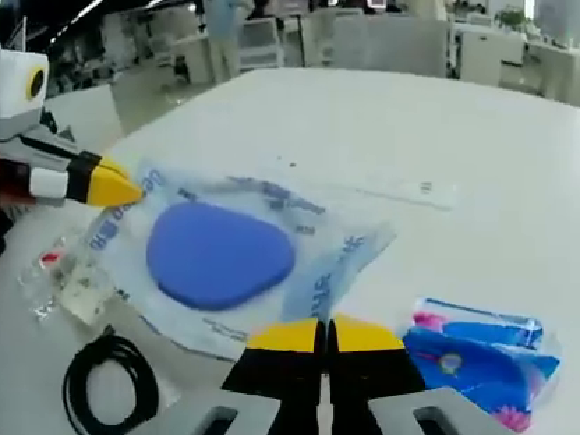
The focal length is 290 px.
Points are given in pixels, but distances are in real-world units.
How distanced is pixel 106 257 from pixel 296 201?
149 millimetres

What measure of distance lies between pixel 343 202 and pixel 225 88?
70.5cm

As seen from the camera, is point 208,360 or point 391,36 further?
point 391,36

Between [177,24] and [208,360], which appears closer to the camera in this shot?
[208,360]

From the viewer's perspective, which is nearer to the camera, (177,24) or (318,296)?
(318,296)

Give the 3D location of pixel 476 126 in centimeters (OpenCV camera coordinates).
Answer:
(36.1, -17.2, 47.3)

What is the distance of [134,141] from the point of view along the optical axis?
25.41 inches

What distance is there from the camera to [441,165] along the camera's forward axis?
1.284 feet

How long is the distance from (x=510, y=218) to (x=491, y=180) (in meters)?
0.081

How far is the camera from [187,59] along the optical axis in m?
3.861

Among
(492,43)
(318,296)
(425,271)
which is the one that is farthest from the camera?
(492,43)

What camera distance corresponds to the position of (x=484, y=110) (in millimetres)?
523

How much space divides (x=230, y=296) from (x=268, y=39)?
2.972 metres

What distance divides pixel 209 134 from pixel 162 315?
1.621 ft

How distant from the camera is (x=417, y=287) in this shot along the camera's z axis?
25.2cm

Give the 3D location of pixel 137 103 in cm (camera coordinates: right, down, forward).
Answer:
(-235.5, -163.2, 380.0)

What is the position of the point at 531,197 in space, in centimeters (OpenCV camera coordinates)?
(32.8, -1.8, 30.4)

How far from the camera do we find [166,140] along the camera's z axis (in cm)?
60.9

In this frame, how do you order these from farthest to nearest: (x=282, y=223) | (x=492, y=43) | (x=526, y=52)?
1. (x=526, y=52)
2. (x=492, y=43)
3. (x=282, y=223)

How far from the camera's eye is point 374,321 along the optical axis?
0.236 meters

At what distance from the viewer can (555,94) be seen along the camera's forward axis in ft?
6.779

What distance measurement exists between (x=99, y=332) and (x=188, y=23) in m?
5.678

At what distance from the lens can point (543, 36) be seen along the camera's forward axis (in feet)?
5.690
